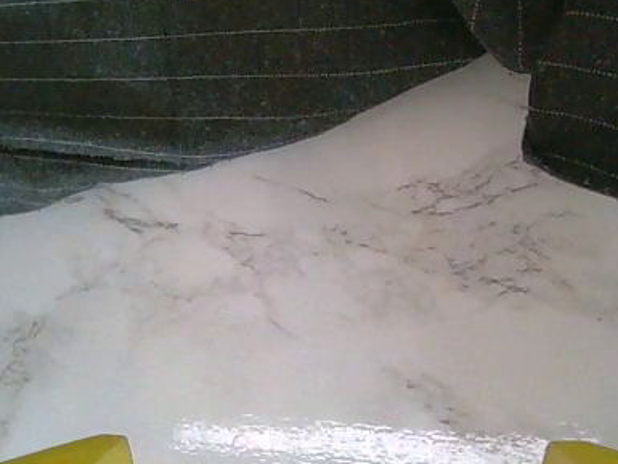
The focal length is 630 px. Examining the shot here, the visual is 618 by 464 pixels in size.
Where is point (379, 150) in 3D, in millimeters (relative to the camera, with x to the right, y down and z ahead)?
(22, -25, 191)

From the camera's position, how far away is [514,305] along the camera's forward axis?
0.18 metres

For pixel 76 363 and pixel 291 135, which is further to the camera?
pixel 76 363

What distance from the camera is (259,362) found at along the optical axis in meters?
0.22

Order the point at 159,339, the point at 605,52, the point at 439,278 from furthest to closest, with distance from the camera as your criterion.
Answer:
the point at 159,339
the point at 439,278
the point at 605,52

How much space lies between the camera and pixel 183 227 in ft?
0.71

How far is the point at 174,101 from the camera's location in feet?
0.61

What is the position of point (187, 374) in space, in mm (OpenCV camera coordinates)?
(-43, 51, 226)

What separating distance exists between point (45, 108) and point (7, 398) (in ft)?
0.41

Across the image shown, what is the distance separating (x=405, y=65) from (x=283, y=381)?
112mm

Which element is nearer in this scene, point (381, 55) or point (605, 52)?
point (605, 52)

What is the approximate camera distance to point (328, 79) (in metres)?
0.17

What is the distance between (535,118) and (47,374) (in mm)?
201

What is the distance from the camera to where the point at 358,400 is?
0.21 m

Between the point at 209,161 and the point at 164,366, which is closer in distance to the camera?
the point at 209,161

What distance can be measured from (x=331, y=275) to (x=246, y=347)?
0.04 metres

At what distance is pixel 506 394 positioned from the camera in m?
0.19

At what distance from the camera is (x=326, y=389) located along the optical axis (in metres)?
0.21

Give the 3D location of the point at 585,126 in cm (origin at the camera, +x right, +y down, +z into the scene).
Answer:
(6.3, -2.4, 14.2)

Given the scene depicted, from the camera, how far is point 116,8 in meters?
0.18

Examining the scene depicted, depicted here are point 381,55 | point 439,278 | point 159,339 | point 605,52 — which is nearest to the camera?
point 605,52

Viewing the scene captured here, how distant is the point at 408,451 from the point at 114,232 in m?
0.13

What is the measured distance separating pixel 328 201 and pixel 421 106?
1.61 inches
